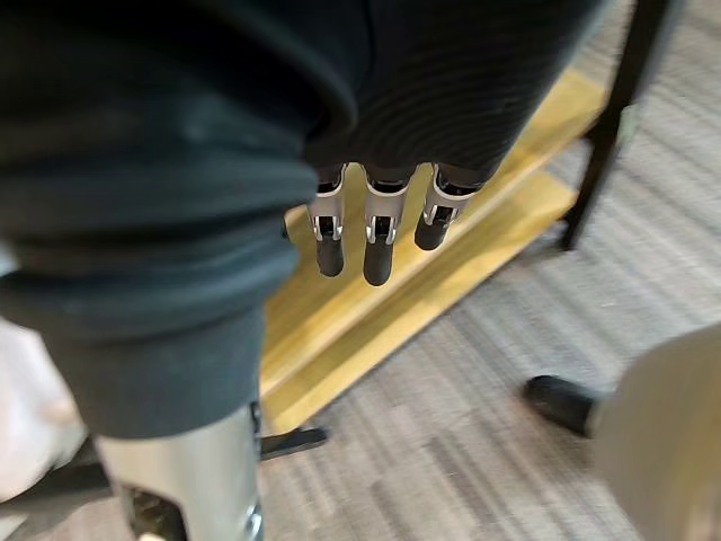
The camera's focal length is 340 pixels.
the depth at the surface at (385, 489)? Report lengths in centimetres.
Maybe 55.2 cm.
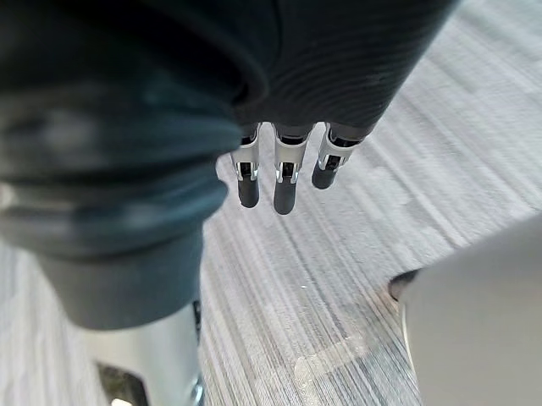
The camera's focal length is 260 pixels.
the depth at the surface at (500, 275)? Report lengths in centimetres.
Maybe 17.5 cm.
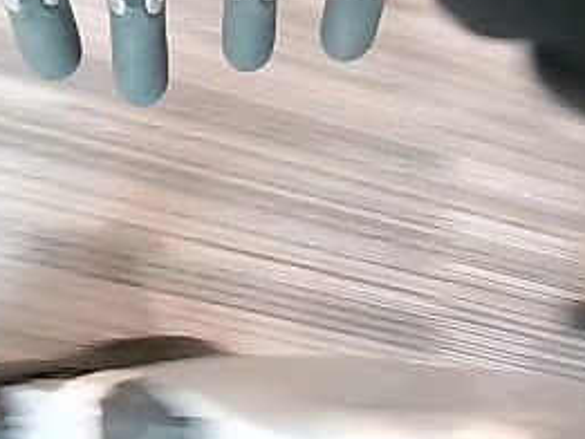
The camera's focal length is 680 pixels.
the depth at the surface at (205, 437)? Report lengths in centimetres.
Maybe 18.2 cm.
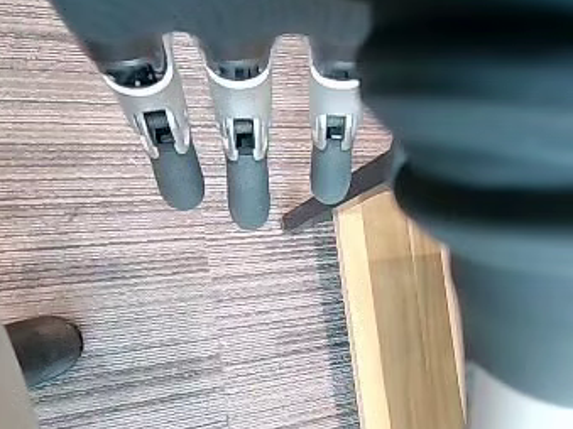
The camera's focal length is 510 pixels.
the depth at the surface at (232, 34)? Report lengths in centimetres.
Maybe 7.5 cm.
